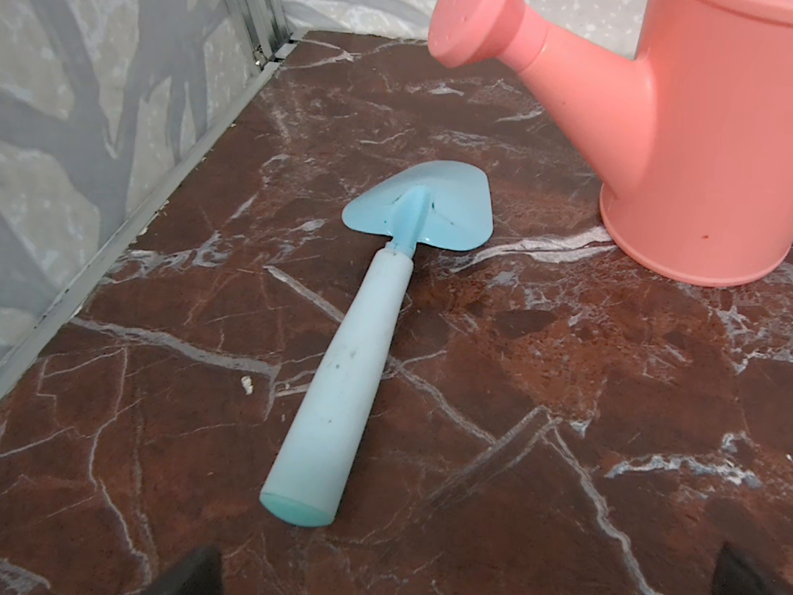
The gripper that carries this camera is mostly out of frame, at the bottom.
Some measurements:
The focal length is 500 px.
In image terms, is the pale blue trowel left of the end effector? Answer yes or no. yes
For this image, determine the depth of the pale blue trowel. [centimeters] ~23.2 cm
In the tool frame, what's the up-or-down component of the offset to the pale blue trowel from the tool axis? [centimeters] up by 1.7 cm
